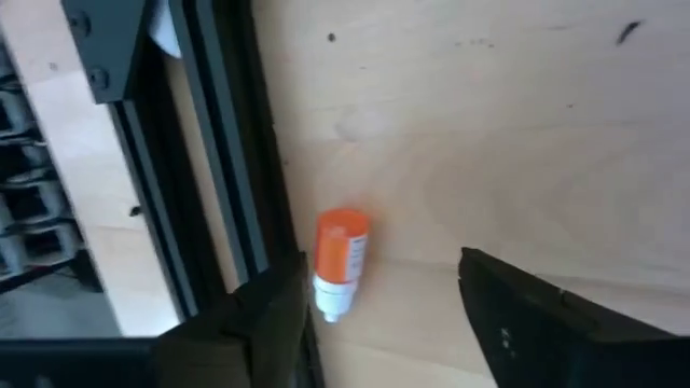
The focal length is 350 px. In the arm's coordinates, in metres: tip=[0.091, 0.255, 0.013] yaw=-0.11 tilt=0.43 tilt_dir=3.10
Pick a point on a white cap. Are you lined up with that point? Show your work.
White cap: pixel (335, 295)
Going straight down, the gripper lands at: (401, 229)
Gap right in the picture ≈ -0.017 m
Gap up in the picture ≈ -0.021 m
Picture right, in the arm's axes = (cos(yaw), sin(yaw)) = (cos(-0.11), sin(-0.11)) = (0.994, -0.110)
Picture up, in the arm's axes = (-sin(yaw), cos(yaw)) = (0.110, 0.994)
Move = gap right * picture right + gap up * picture up = -0.017 * (0.994, -0.110) + (-0.021) * (0.110, 0.994) = (-0.019, -0.019) m
Goal = tip + move = (0.091, 0.255) + (-0.019, -0.019) = (0.072, 0.236) m
Distance to move = sqrt((-0.019)^2 + (-0.019)^2) = 0.027 m
Lined up (within 0.02 m)? 0.027 >= 0.02, so no
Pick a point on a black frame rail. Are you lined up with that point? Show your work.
Black frame rail: pixel (233, 162)
Going straight down, the gripper lands at: (401, 229)
Gap right in the picture ≈ -0.056 m
Gap up in the picture ≈ 0.025 m
Picture right, in the arm's axes = (cos(yaw), sin(yaw)) = (cos(-0.11), sin(-0.11)) = (0.994, -0.110)
Picture up, in the arm's axes = (-sin(yaw), cos(yaw)) = (0.110, 0.994)
Move = gap right * picture right + gap up * picture up = -0.056 * (0.994, -0.110) + 0.025 * (0.110, 0.994) = (-0.053, 0.031) m
Goal = tip + move = (0.091, 0.255) + (-0.053, 0.031) = (0.038, 0.286) m
Distance to move = sqrt((-0.053)^2 + 0.031^2) = 0.061 m
Lined up (within 0.02 m)? 0.061 >= 0.02, so no
